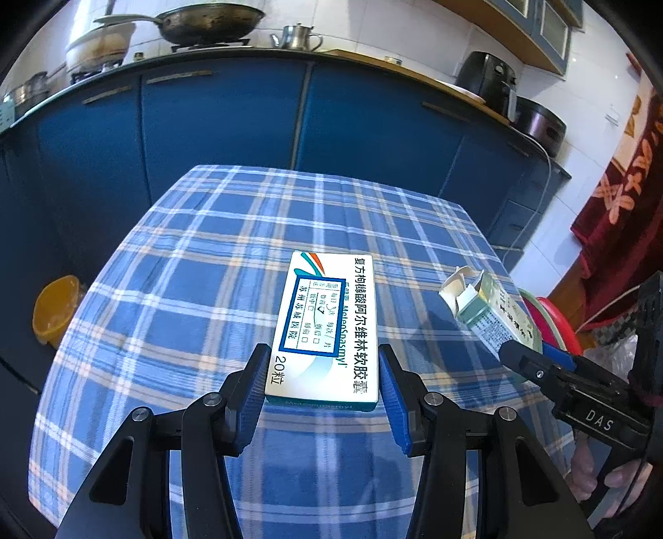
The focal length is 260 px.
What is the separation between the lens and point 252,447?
0.137m

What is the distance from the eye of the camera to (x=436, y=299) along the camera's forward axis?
266 mm

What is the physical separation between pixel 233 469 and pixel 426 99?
0.760 meters

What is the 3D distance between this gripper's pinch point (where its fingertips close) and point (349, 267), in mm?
48

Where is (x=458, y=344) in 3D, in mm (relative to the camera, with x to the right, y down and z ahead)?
(133, 61, 227)

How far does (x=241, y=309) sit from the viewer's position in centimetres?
21.2

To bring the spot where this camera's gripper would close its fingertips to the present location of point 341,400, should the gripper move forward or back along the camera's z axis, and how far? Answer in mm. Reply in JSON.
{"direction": "back", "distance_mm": 35}

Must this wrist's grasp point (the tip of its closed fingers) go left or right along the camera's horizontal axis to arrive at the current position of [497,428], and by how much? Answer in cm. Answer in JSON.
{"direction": "right", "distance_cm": 5.2}

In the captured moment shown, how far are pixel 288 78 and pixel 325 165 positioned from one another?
0.240m

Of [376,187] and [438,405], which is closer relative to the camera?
[438,405]

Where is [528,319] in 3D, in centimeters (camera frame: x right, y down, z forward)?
(17.1, 3.0, 16.5)

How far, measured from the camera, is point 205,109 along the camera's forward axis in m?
0.418

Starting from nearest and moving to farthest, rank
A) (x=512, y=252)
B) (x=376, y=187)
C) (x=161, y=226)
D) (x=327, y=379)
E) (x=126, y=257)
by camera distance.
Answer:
(x=327, y=379) → (x=126, y=257) → (x=161, y=226) → (x=376, y=187) → (x=512, y=252)

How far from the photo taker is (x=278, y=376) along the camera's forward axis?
0.337ft

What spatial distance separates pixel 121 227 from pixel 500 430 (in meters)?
0.817

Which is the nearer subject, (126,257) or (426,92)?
(126,257)

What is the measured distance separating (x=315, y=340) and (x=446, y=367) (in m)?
0.155

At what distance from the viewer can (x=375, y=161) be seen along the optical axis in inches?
24.12

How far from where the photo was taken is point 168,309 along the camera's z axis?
0.637ft

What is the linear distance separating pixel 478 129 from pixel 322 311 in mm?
798

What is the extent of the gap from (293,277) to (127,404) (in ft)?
0.517

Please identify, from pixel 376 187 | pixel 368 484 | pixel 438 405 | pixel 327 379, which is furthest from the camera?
pixel 376 187

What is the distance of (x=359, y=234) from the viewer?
32.2 centimetres

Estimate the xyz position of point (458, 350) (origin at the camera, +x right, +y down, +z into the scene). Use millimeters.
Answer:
(130, 65, 222)

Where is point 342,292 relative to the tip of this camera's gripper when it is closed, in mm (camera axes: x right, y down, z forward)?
(9, -30, 1)

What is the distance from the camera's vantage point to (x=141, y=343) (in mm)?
166

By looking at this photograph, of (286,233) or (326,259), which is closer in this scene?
(326,259)
